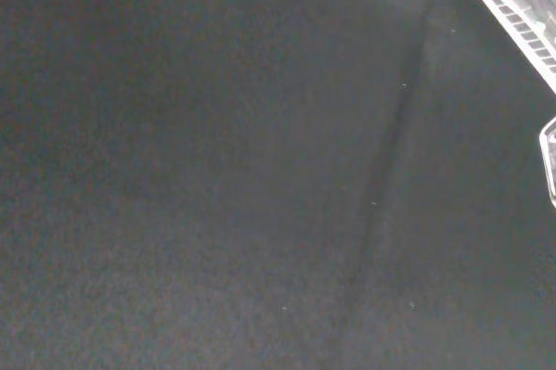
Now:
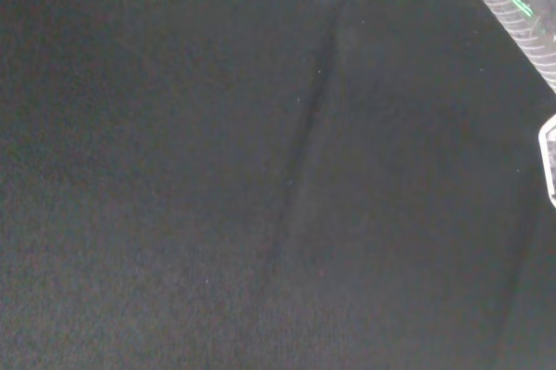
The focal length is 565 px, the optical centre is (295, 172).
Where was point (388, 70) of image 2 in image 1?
[482, 81]
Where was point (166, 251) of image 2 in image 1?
[241, 274]
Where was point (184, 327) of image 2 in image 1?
[260, 357]
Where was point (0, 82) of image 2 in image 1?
[77, 100]
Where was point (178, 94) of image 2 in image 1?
[253, 109]
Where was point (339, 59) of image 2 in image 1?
[425, 71]
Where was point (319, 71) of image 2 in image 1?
[404, 84]
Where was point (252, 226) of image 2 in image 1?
[332, 250]
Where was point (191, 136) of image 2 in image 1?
[266, 153]
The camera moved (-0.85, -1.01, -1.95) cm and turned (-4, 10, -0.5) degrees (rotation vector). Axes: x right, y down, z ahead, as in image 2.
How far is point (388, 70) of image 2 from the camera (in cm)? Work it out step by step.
In image 1: (482, 81)
Lens distortion: small
Corrected for the turn = (482, 81) rotated by (4, -10, 0.5) degrees = (380, 46)
Shift in y = 46 − 70 = -24 px
Pixels from centre = 46 − 172 = -126 px
Depth = (focal length × move down − pixels from centre × move ahead) / shift = (565 × (-1.01) − (-126) × (-1.95)) / (-24) = (-570.65 − 245.7) / (-24) = -816.35 / (-24) = 34.0 cm
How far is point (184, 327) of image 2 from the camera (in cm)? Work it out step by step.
In image 1: (260, 357)
Lens distortion: small
Corrected for the turn = (260, 357) rotated by (4, -10, 0.5) degrees = (159, 318)
Shift in x = 159 − 184 = -25 px
Pixels from centre = 159 − 295 = -136 px
Depth = (focal length × move right − pixels from centre × move ahead) / shift = (565 × (-0.85) − (-136) × (-1.95)) / (-25) = (-480.25 − 265.2) / (-25) = -745.45 / (-25) = 29.8 cm
